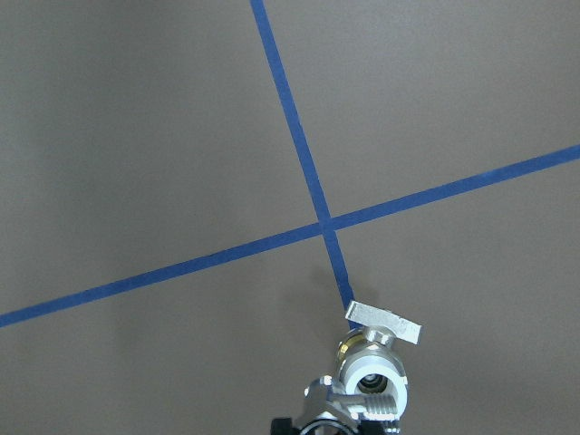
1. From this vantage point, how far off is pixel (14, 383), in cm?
35.3
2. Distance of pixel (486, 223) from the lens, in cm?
31.6
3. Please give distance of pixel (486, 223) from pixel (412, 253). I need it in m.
0.059
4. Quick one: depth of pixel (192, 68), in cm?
34.7
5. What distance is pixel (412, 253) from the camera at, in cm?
32.1
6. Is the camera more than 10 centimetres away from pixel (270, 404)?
yes
